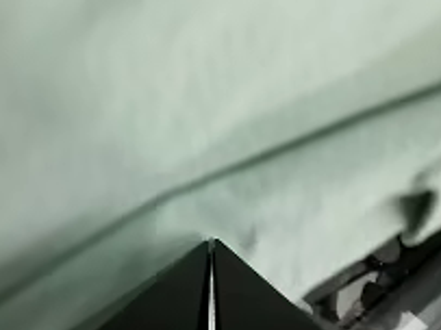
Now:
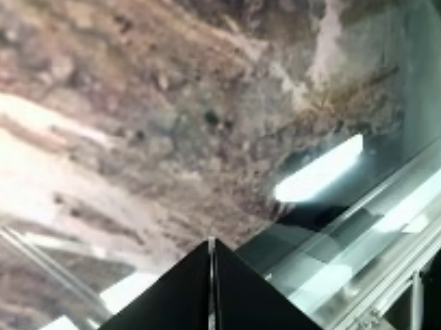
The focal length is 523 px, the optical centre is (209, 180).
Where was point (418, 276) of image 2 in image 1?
out of view
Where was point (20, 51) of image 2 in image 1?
out of view
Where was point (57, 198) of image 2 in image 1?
out of view
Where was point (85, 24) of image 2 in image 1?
out of view
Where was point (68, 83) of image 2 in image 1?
out of view
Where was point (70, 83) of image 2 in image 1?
out of view
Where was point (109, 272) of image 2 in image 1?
out of view
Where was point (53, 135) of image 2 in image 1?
out of view
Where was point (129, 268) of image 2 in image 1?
out of view
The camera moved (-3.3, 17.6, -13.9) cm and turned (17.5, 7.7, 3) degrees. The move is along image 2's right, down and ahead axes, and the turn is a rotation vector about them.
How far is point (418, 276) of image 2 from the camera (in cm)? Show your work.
Match in image 1: out of view, so can't triangulate
Depth ≈ 64.0 cm
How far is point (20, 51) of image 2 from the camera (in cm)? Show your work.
Match in image 1: out of view, so can't triangulate
Depth ≈ 25.6 cm
